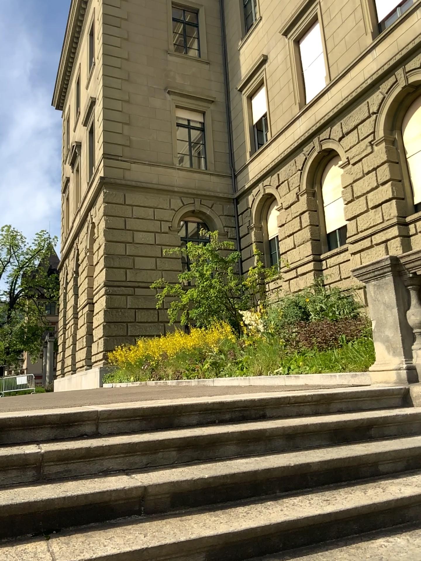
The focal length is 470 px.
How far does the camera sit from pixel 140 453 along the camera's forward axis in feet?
7.92

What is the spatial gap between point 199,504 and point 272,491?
1.25 feet

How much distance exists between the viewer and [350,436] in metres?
2.90

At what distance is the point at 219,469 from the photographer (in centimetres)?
227

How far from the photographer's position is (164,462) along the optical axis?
233 centimetres

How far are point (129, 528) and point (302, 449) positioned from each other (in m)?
1.16

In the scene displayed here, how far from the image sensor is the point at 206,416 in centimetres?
289

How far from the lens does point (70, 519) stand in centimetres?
195

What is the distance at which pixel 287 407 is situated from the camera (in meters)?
3.15

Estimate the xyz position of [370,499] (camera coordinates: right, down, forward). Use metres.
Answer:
(0.75, 1.06, 2.19)

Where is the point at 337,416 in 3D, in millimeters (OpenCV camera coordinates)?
(838, 929, 3057)

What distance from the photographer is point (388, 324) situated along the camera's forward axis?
4.05 metres

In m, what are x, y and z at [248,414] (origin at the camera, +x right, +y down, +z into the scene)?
(0.24, 0.89, 2.99)

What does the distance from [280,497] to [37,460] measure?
3.86 ft

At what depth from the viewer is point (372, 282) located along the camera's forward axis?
416 cm
